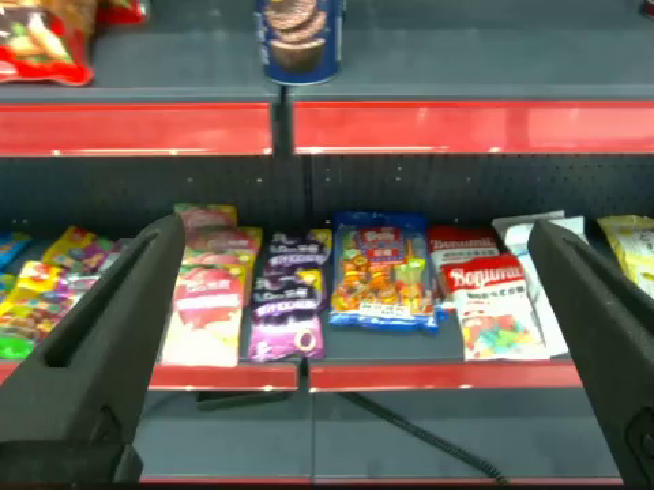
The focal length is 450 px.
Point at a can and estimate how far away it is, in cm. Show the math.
Pixel: (297, 22)
Opposite edges: (260, 42), (339, 42)
Size in pixels = 339 − 260 = 79 px
Physical size ≈ 6.1 cm
Distance from the camera = focal length × physical size ÷ size in pixels = 450 × 6.1 ÷ 79 = 34.7 cm
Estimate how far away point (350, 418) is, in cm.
96.3
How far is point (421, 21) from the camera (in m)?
0.452
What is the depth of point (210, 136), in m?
0.352
